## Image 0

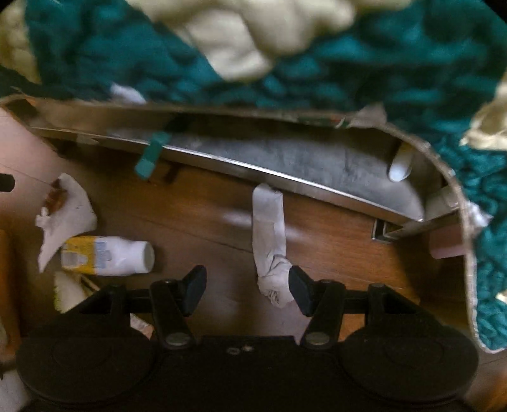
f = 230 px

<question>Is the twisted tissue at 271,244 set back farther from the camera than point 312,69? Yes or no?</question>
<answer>Yes</answer>
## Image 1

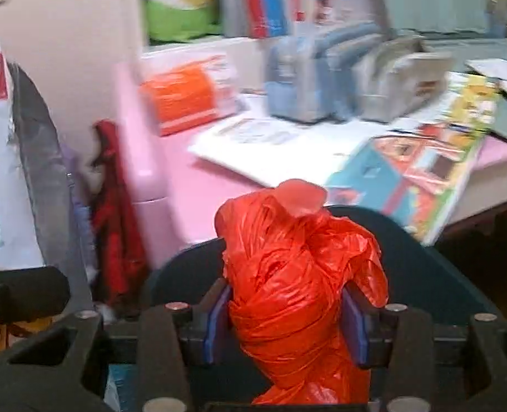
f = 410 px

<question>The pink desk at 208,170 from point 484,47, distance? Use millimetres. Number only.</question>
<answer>672</answer>
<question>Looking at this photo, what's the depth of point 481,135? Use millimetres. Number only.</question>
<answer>416</answer>
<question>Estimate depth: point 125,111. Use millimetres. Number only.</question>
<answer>456</answer>
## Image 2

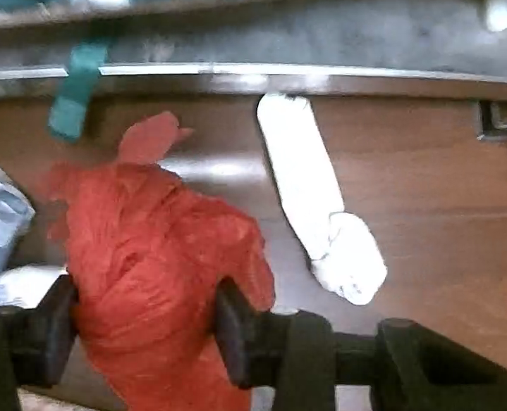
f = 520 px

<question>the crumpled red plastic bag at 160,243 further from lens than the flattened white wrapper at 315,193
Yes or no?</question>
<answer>No</answer>
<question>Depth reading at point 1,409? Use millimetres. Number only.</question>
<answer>60</answer>
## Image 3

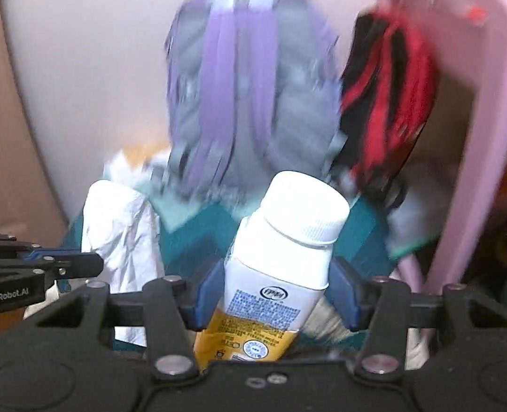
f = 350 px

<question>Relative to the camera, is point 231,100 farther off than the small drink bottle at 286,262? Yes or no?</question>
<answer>Yes</answer>
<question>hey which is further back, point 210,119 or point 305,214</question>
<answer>point 210,119</answer>
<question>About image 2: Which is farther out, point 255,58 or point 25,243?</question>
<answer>point 25,243</answer>
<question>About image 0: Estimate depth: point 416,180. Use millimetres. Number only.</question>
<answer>201</answer>
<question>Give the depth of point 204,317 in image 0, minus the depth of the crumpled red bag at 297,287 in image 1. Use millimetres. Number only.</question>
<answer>155</answer>
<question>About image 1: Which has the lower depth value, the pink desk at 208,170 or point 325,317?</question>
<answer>point 325,317</answer>
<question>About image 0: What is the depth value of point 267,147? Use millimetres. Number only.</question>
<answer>213</answer>
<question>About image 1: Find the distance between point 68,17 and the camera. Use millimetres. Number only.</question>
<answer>707</answer>
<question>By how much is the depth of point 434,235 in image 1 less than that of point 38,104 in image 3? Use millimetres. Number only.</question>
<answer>472</answer>
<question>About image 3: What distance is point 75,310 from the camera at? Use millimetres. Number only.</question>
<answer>81</answer>
